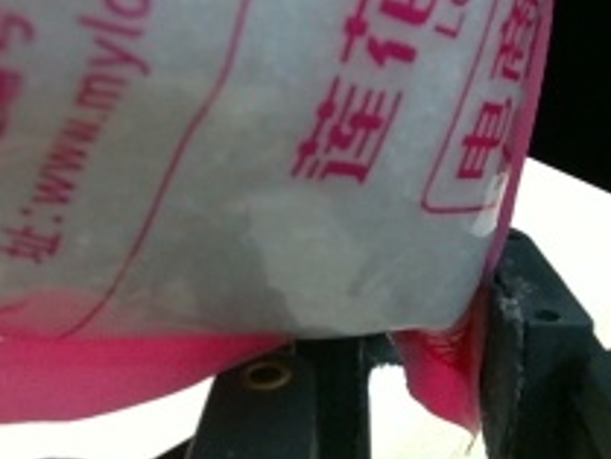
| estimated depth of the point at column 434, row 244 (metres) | 0.068 |
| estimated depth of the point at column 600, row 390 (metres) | 0.066 |
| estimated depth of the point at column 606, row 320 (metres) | 0.240 |
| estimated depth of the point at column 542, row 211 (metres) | 0.305 |
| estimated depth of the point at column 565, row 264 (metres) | 0.269 |
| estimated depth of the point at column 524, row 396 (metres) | 0.075 |
